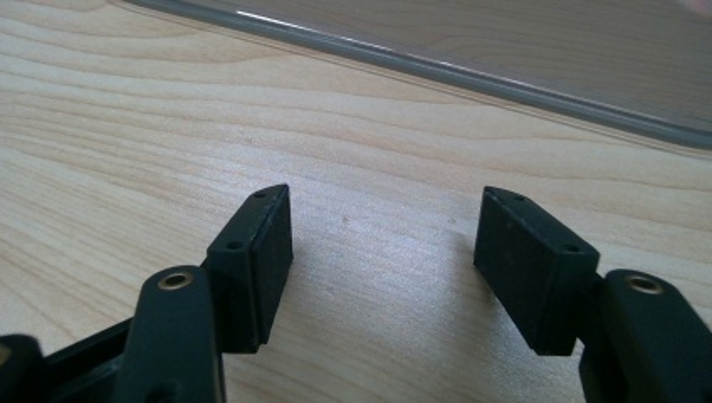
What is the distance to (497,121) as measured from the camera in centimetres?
13.7

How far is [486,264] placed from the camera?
0.323ft

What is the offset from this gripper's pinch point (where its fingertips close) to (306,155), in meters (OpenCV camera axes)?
(-0.026, -0.023, 0.016)

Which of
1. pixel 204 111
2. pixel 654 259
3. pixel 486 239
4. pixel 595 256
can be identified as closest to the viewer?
pixel 595 256

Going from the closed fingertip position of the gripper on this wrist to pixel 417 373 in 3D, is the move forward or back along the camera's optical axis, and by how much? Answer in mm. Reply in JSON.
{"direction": "back", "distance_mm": 18}

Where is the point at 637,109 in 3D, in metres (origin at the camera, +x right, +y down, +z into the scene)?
(0.110, -0.035, 0.141)

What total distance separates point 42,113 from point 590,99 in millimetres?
211

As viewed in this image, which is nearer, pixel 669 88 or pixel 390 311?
pixel 390 311

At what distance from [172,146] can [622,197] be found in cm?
15.6

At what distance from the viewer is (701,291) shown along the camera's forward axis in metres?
0.11

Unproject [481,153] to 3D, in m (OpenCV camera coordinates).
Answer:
(0.045, -0.017, 0.129)

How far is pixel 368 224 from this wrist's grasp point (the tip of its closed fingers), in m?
0.006

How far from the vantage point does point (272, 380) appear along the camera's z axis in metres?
0.09

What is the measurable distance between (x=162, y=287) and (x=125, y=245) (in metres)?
0.06

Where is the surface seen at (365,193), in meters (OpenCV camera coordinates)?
(0.003, -0.002, 0.121)

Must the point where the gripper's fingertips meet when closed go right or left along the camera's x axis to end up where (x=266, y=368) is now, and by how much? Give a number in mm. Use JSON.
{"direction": "left", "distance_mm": 32}

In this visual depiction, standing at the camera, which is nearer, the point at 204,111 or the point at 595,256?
the point at 595,256

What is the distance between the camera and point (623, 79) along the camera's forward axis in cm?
14.8

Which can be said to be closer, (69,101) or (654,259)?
(654,259)

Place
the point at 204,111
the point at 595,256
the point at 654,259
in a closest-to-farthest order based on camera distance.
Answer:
1. the point at 595,256
2. the point at 654,259
3. the point at 204,111

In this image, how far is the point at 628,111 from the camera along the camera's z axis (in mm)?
140

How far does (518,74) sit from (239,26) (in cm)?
12.1

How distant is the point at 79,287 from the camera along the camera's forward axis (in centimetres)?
10.5

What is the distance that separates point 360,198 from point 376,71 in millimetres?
60

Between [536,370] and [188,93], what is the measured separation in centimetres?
14.9

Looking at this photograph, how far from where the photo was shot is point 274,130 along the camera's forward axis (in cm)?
13.3

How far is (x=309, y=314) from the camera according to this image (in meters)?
0.10
